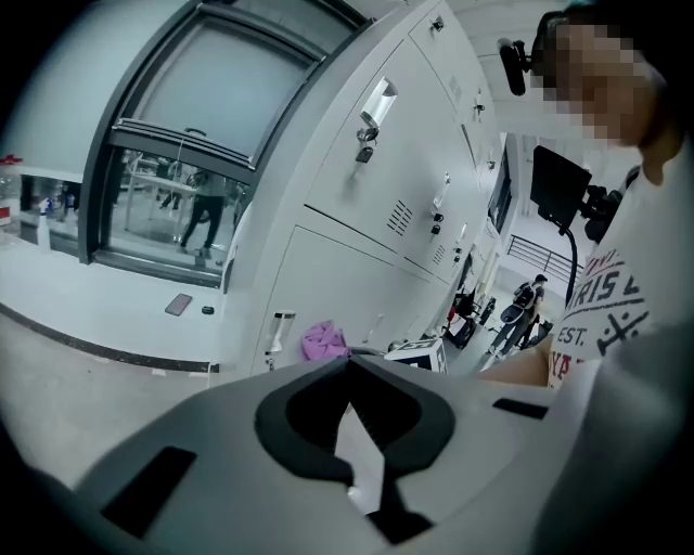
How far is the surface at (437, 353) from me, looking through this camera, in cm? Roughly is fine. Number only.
18
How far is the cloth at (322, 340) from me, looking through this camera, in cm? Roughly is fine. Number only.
25
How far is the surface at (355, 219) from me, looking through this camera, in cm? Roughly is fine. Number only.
28
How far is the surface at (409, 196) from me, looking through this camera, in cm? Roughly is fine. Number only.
33
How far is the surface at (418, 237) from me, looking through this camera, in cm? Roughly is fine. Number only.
42
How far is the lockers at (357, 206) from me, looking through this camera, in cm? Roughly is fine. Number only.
27
